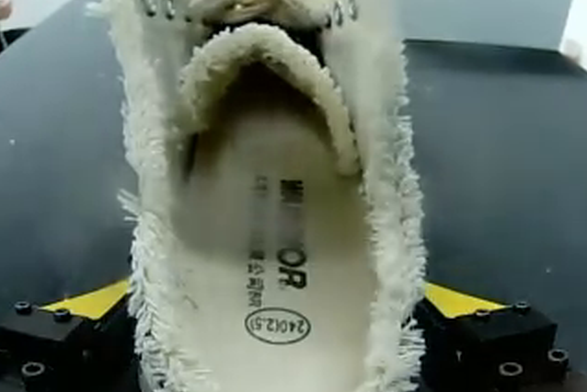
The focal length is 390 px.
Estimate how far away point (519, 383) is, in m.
0.055
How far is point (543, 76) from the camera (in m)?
0.329
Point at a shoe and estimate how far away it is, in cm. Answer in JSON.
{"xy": [271, 247], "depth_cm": 12.0}
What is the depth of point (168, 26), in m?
0.129
